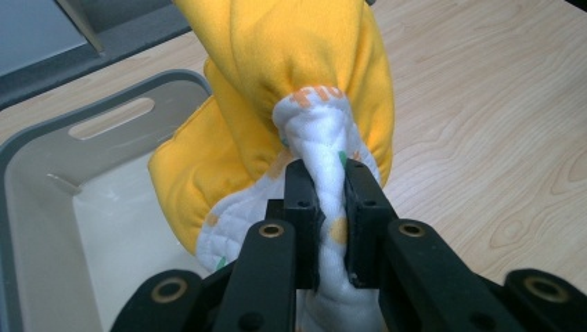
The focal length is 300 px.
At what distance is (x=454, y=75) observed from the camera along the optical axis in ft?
1.296

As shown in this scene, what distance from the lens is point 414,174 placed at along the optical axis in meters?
0.330

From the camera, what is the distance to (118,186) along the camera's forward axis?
0.334 metres

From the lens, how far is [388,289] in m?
0.073

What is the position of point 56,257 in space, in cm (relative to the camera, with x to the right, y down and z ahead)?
(-20.9, 8.1, 26.2)

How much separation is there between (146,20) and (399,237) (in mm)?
1597

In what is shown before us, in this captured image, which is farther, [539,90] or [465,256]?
[539,90]

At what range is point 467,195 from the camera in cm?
31.7

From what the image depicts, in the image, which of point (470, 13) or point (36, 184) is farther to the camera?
point (470, 13)

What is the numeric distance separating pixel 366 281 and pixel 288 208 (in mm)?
30

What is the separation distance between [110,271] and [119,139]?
0.136 m

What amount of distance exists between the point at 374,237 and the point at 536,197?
1.092 feet

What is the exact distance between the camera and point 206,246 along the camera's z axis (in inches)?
5.59

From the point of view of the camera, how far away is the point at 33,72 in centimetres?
127.3

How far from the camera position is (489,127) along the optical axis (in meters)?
0.355

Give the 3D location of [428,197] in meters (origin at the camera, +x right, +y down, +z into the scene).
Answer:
(0.143, 0.033, 0.318)

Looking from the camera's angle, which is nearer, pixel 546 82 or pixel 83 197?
pixel 83 197
